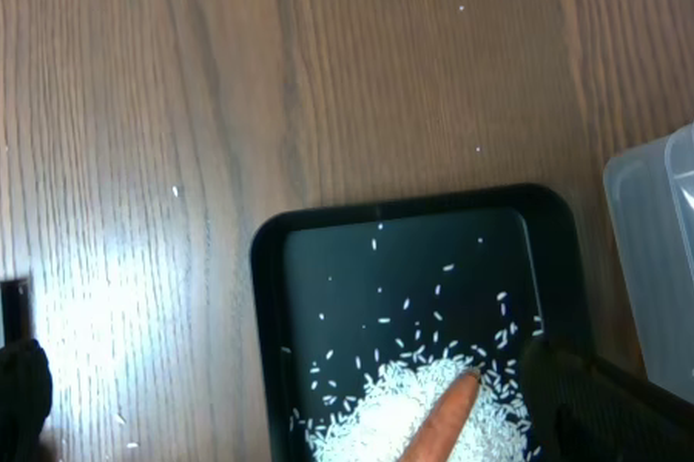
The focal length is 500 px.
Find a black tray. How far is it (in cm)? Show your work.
Pixel: (498, 231)
Opposite edges: (261, 341), (584, 303)
Size in the image = sqrt((584 - 261)^2 + (341 - 303)^2) = 325 px
Actual size ≈ 18.9 cm
Depth = focal length * actual size / size in the image = 500 * 18.9 / 325 = 29.1 cm
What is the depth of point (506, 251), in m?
0.321
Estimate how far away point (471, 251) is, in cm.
32.1
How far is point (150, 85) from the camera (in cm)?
34.3
